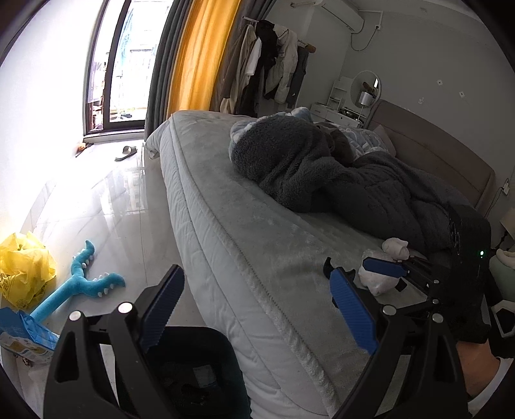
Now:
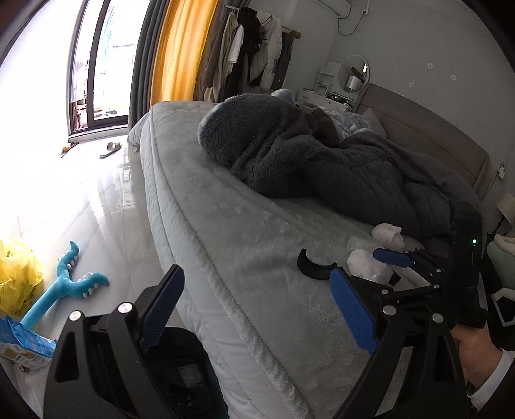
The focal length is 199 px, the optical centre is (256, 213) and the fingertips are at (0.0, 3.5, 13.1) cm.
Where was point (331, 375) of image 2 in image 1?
[352, 362]
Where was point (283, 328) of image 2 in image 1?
[314, 322]
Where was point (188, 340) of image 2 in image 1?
[214, 339]
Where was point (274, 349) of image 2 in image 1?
[306, 340]
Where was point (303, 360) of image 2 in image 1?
[330, 348]
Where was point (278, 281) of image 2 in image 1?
[308, 284]
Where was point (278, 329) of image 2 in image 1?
[310, 323]
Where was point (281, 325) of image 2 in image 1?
[311, 319]
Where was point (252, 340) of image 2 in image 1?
[288, 332]
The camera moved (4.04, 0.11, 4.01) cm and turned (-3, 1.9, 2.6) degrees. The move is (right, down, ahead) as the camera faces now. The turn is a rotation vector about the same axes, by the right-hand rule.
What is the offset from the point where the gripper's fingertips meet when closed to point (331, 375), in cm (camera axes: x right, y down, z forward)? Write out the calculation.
In image 1: (352, 362)
Lens distortion: noticeable, but triangulation still works here
With the camera's turn undone = (352, 362) rotated by (3, -1.9, -2.6) degrees = (347, 340)
Parallax in y = 340 − 375 = -35 px
Pixels from centre = 340 − 213 = 127 px
Depth = (focal length × move down − pixels from centre × move ahead) ÷ parallax = (199 × 0.11 − 127 × 4.01) ÷ (-35) = (21.89 − 509.27) ÷ (-35) = -487.38 ÷ (-35) = 13.9 cm
Right of the camera ≈ 7.6 cm
Down from the camera ≈ 16.4 cm
From the fingertips = (right, down, depth) − fingertips = (7.6, 16.4, 13.9) − (0.0, 3.5, 13.1) = (7.6, 12.9, 0.8) cm
Is that point where the fingertips would close? no
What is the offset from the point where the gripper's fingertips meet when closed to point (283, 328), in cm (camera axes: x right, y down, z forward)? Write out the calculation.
In image 1: (314, 322)
Lens distortion: too large to triangulate
Depth ≈ 17.4 cm
Right of the camera ≈ 2.7 cm
Down from the camera ≈ 11.5 cm
From the fingertips = (right, down, depth) − fingertips = (2.7, 11.5, 17.4) − (0.0, 3.5, 13.1) = (2.7, 8.0, 4.3) cm
Is that point where the fingertips would close? no
